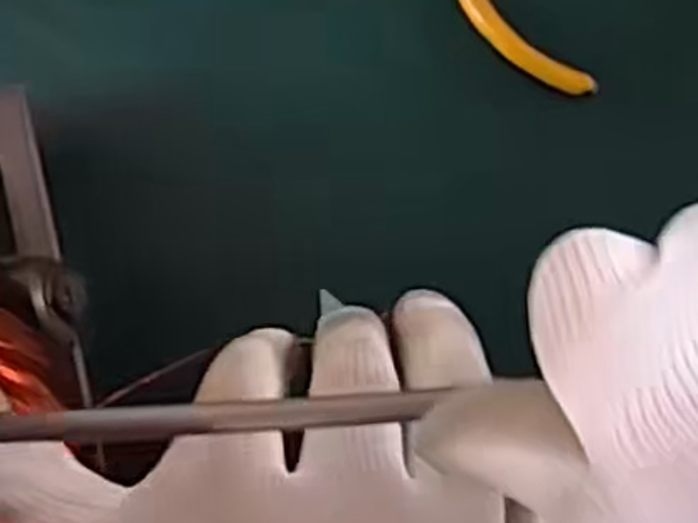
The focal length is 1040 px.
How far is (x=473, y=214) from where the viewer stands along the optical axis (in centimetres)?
34.6

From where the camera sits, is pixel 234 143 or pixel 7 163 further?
pixel 234 143

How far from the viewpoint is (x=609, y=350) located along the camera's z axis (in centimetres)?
15.7

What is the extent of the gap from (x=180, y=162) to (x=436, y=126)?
0.087 metres

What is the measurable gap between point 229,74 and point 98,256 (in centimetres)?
7.7

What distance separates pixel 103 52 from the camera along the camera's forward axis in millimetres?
360

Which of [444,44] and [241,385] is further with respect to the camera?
[444,44]

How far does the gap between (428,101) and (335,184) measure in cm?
4.2

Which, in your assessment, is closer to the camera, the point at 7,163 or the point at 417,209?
the point at 7,163

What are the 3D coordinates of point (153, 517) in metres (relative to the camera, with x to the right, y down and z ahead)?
(-0.039, 0.053, 0.233)

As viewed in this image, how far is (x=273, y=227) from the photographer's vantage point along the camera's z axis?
361 mm

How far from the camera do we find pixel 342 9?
0.343 meters

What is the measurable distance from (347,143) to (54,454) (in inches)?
5.99

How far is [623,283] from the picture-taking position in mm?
165

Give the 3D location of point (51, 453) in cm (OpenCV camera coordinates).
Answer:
(-6.1, 4.0, 23.9)

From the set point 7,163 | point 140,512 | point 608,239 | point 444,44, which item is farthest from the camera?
point 444,44

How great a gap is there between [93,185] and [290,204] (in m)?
0.067

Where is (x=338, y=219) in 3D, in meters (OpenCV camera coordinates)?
(-0.002, -0.015, 0.357)

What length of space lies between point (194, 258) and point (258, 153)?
1.65 inches

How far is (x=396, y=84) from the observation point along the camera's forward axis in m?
0.346

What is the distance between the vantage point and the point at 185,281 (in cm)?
37.0

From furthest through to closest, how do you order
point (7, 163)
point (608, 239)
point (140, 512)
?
point (7, 163) → point (140, 512) → point (608, 239)

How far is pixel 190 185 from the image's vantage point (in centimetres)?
36.4
